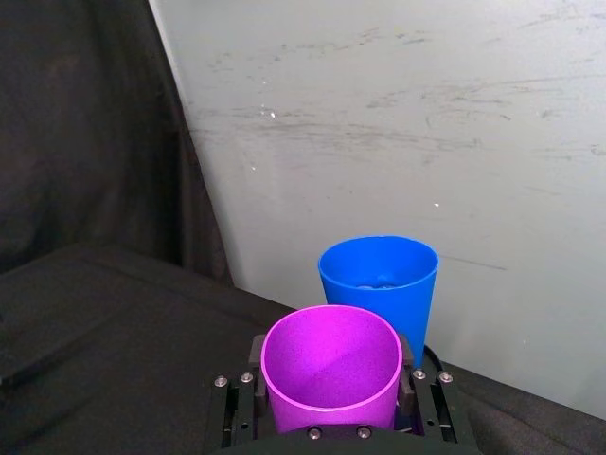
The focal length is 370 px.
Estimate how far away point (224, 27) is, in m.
0.699
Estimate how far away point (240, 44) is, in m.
0.695
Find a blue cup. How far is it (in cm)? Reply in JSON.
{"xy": [382, 274], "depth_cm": 23.4}
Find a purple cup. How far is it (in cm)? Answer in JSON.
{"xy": [331, 357], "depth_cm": 16.4}
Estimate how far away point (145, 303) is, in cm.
51.7
